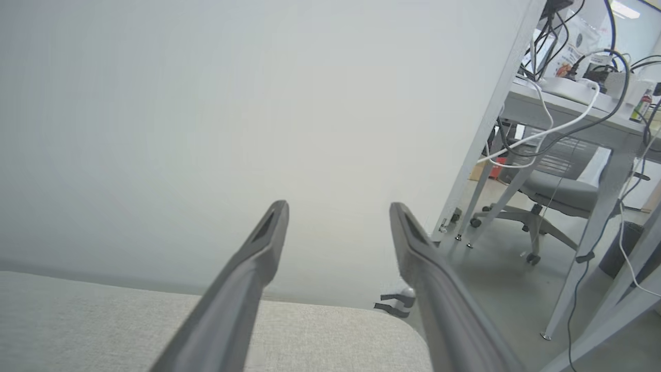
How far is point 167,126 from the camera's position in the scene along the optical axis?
1.476 feet

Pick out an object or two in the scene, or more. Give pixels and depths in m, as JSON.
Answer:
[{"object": "office chair", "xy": [547, 191], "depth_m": 1.323}]

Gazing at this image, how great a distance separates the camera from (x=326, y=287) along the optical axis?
62.8 centimetres

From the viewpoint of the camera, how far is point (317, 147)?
0.484m

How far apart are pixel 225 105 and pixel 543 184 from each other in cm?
160.1

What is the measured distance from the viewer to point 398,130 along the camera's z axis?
48.0 centimetres

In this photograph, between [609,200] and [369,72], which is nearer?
[369,72]

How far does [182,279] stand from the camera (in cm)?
58.8

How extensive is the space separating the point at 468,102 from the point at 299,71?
31.1 centimetres

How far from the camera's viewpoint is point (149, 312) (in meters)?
0.319

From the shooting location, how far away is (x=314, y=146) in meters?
0.484

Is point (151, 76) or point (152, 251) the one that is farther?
point (152, 251)

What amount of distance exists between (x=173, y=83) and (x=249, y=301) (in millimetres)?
474

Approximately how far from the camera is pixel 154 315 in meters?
0.316

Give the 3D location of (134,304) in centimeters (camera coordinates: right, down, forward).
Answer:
(-25.9, 15.7, 32.5)

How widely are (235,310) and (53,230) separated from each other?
0.738m

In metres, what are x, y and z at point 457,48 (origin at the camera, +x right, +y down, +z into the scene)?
(0.217, -0.232, 0.423)

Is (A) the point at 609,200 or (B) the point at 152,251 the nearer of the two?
(B) the point at 152,251
